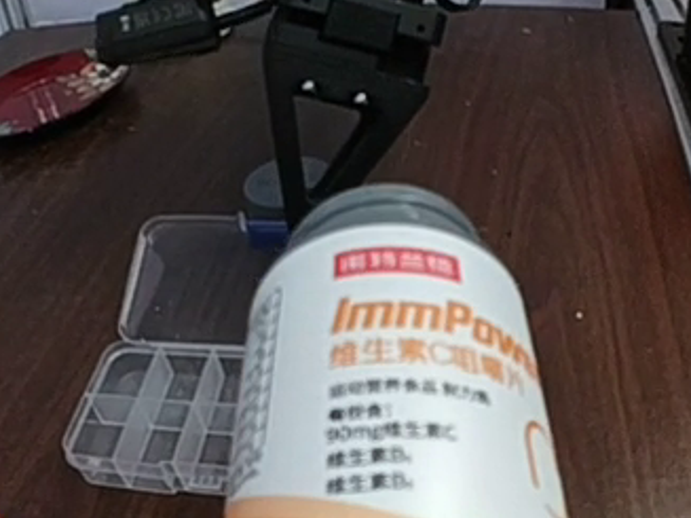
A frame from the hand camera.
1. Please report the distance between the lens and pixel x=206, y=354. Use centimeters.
About 30.5 cm from the camera.
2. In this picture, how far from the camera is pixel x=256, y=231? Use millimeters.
Somewhere near 352 mm.
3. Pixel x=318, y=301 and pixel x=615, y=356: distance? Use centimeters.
Estimated: 22.3 cm.
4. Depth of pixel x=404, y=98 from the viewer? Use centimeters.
It's roughly 28.6 cm from the lens.
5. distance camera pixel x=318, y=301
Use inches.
Around 4.2 in.
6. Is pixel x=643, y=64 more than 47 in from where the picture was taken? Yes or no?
No.
